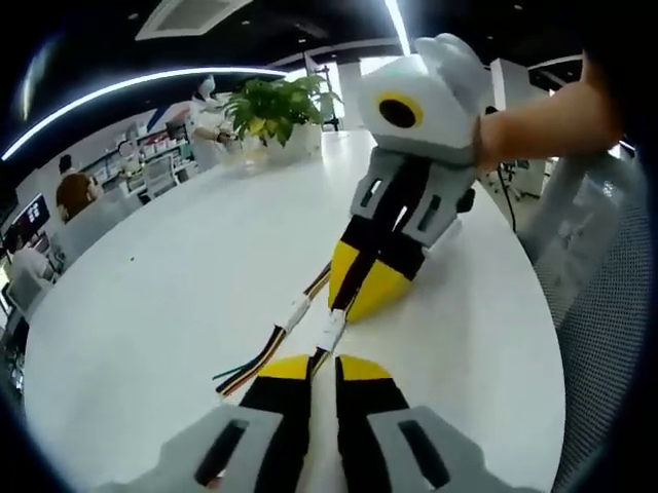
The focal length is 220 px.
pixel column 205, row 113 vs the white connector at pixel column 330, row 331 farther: Pixel column 205, row 113.
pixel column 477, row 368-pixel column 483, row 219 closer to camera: Pixel column 477, row 368.
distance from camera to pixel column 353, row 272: 15.0 centimetres.
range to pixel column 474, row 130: 9.2 centimetres.
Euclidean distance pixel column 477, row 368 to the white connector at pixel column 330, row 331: 10.8 centimetres.
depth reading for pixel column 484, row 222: 23.8 centimetres.
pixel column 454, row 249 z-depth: 20.3 centimetres.
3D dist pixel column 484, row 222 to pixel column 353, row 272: 22.6 centimetres.
